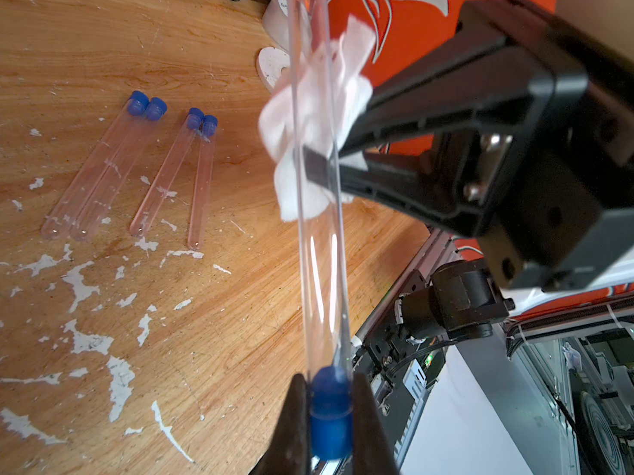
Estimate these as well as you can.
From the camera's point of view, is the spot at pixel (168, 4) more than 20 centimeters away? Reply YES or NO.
YES
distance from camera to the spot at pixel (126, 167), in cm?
roughly 27.8 centimeters
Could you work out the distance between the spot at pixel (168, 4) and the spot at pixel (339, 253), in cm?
roughly 47.3 centimeters
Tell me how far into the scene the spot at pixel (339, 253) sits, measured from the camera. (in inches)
roughly 3.9 inches
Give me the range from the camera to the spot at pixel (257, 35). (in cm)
roughly 50.5 centimeters
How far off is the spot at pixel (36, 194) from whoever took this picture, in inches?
roughly 9.1 inches
